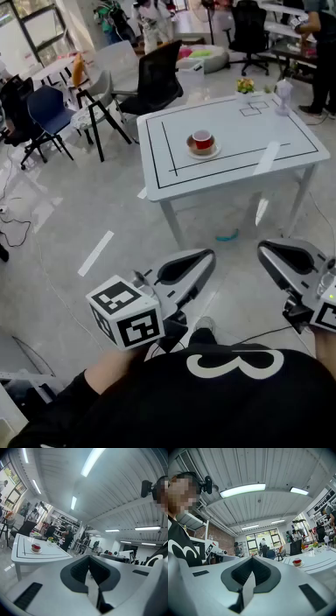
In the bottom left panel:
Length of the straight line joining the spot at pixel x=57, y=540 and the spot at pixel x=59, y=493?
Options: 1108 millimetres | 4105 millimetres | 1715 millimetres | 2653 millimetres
2653 millimetres
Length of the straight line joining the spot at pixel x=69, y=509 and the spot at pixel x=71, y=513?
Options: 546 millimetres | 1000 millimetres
546 millimetres
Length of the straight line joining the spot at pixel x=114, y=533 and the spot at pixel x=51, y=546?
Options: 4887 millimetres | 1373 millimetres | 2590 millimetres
4887 millimetres
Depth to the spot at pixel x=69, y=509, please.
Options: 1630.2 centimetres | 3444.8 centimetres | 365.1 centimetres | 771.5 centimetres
365.1 centimetres
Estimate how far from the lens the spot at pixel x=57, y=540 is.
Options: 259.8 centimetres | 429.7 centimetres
259.8 centimetres
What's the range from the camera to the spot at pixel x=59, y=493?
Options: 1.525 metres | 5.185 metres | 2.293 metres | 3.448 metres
2.293 metres
